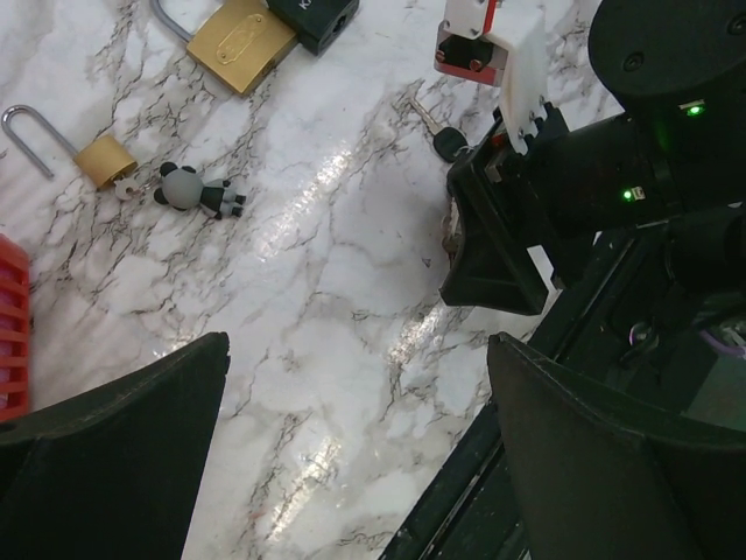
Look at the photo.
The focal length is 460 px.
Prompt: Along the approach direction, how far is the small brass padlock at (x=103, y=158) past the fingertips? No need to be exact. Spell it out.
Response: Eighteen centimetres

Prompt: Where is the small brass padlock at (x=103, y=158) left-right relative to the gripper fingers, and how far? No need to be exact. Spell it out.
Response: Eighteen centimetres to the left

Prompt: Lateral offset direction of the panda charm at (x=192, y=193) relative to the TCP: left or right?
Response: Left

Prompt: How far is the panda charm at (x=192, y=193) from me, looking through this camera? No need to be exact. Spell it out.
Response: Thirty-one centimetres

